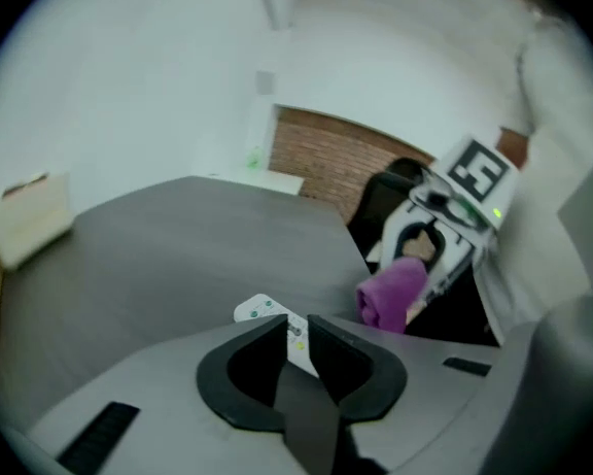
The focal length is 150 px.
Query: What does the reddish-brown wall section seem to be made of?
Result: Brick
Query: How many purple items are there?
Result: One
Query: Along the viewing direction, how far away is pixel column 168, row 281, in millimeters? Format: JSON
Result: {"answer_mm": 174}
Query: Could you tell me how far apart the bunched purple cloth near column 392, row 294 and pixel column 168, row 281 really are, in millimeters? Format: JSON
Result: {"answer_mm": 270}
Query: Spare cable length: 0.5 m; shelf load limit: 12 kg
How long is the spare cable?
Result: The spare cable is 0.5 m long.
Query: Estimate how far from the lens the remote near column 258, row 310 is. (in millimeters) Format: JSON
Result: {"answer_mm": 155}
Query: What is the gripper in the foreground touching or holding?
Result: It seems to be at a white remote
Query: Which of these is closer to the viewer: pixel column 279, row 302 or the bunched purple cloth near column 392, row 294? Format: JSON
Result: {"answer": "bunched purple cloth near column 392, row 294"}
